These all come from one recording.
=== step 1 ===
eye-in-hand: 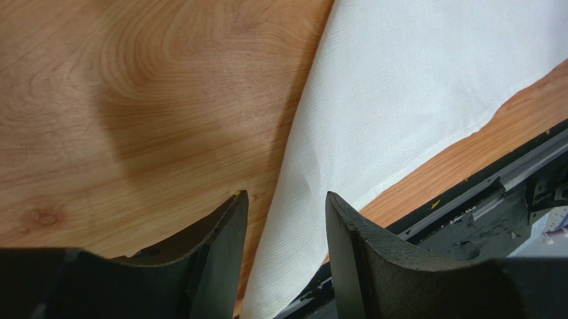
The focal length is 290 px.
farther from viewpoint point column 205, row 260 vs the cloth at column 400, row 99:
cloth at column 400, row 99
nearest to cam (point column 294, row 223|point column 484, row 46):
point column 294, row 223
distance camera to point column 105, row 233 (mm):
140
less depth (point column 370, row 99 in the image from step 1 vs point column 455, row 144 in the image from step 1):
point column 370, row 99 in the image from step 1
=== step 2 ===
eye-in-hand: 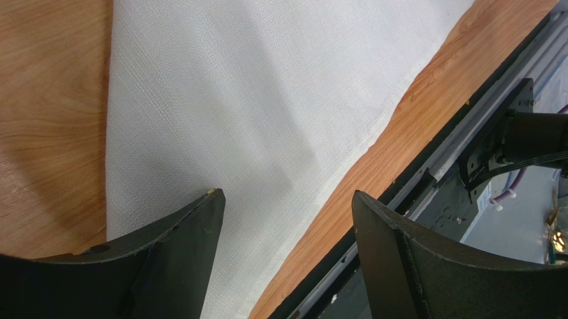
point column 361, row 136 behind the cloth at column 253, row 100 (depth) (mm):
58
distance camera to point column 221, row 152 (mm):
151
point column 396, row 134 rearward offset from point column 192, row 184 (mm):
98
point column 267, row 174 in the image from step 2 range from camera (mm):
171
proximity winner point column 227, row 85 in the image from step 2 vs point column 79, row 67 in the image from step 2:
point column 79, row 67 in the image from step 2
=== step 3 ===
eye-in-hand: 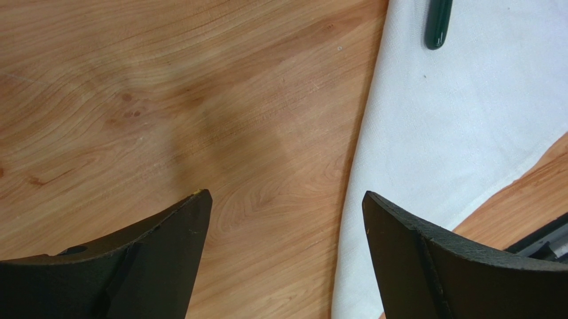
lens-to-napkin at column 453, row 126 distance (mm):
242
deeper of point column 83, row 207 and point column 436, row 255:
point column 83, row 207
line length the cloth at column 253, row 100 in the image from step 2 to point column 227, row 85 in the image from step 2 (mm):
17
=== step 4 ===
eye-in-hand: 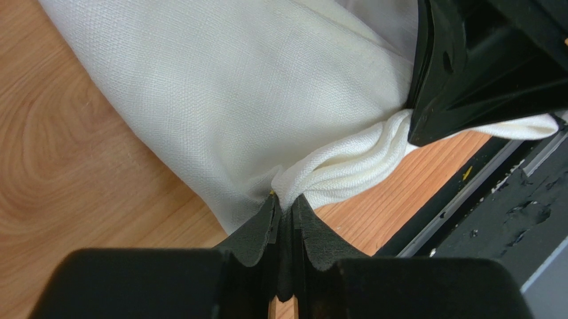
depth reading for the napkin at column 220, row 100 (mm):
138
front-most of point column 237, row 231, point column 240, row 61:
point column 237, row 231
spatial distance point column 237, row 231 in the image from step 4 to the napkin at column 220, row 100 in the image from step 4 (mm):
71
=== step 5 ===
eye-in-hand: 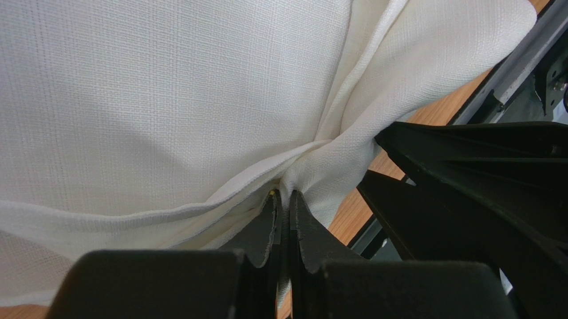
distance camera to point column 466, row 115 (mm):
242
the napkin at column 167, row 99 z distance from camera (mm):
112
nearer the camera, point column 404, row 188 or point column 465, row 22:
point column 465, row 22
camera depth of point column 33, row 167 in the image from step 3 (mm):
179
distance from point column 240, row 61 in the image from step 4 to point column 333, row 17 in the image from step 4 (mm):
54
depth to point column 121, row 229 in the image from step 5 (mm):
119
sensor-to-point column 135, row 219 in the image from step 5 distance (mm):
119
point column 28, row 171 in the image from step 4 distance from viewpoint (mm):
119
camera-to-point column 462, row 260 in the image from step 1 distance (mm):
314
